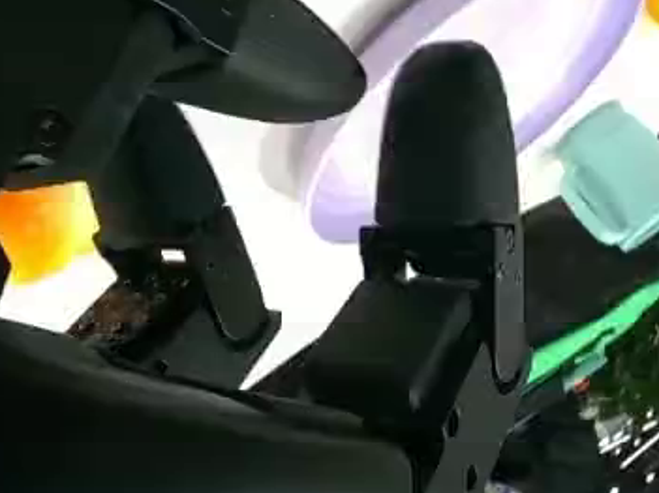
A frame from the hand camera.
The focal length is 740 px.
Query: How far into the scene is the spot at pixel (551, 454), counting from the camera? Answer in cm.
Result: 304.5 cm.
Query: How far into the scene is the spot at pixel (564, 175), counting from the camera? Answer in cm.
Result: 56.5 cm.
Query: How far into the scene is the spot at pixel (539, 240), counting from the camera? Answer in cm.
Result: 97.1 cm.
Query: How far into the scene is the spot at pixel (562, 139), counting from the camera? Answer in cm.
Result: 55.8 cm.
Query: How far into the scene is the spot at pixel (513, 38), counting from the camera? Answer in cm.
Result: 35.8 cm.
